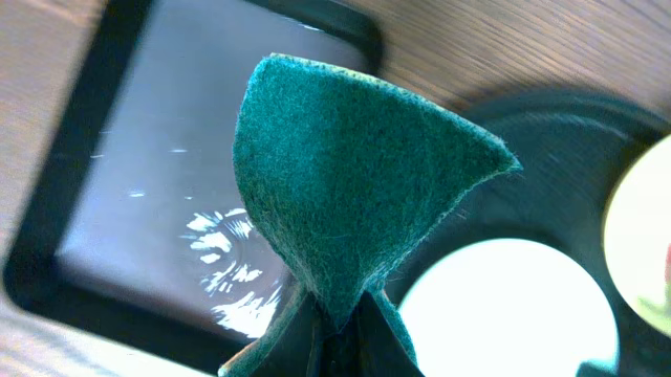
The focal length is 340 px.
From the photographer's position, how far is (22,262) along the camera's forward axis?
23.4 centimetres

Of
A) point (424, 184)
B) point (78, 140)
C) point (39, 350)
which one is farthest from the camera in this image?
point (39, 350)

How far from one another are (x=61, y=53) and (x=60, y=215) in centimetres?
12.3

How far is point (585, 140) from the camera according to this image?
28.1 centimetres

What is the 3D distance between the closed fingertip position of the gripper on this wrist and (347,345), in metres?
0.015

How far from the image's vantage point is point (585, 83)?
28.4cm

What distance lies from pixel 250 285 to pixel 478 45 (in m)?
0.269

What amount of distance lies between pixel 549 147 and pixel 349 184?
26.7 centimetres

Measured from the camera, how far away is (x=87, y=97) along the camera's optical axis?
9.29 inches

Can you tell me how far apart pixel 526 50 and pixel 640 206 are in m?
0.163

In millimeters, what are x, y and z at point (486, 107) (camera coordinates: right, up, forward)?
(119, 66, 272)

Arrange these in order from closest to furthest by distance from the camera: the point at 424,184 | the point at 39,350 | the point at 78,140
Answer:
the point at 424,184 < the point at 78,140 < the point at 39,350

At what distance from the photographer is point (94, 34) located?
0.735 feet

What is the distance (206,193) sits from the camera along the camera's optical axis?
26.7 centimetres

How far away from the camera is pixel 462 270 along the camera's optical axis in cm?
27.8

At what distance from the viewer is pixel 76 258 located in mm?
261

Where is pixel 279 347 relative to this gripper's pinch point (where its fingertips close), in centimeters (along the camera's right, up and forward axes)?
(-1.0, 0.4, -3.2)

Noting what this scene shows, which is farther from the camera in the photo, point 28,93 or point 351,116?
point 28,93

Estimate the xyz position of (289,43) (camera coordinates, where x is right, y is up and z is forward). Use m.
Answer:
(-0.038, 0.114, 0.266)

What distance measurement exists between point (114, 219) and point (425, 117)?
27.1cm

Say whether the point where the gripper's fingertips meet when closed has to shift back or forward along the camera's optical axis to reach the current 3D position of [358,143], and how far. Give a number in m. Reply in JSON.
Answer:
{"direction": "back", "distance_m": 0.017}

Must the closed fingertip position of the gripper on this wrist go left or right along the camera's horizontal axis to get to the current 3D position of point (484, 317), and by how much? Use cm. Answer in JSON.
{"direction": "right", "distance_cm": 12.2}

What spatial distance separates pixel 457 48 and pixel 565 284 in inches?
8.47

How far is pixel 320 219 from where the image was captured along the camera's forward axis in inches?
3.15

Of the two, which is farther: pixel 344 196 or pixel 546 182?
pixel 546 182

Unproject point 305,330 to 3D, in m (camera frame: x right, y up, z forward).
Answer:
(-0.007, -0.029, 0.070)

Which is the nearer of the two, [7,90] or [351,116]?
[351,116]
